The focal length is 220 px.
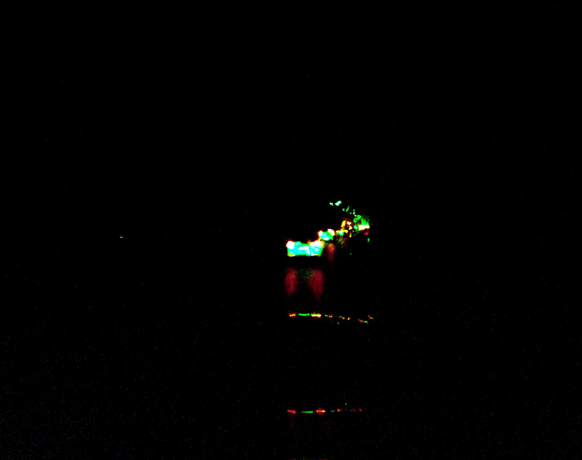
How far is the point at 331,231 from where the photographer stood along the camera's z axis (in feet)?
82.6

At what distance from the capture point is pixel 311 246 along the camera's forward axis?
9842mm

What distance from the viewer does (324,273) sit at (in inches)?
302

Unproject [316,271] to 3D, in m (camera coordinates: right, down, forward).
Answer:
(0.80, 1.55, 8.05)

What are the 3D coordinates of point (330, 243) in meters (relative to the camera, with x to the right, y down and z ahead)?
(4.06, 1.67, 24.85)

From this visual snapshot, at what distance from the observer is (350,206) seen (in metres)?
59.3

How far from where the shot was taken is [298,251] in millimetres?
9878

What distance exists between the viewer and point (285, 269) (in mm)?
8377

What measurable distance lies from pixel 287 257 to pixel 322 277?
3119 mm

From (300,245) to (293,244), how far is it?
34 centimetres

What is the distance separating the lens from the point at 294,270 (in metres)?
8.19

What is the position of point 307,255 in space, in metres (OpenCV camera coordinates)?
(0.58, 1.18, 9.75)

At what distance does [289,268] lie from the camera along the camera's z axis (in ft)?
31.0

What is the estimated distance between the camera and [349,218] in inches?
2344
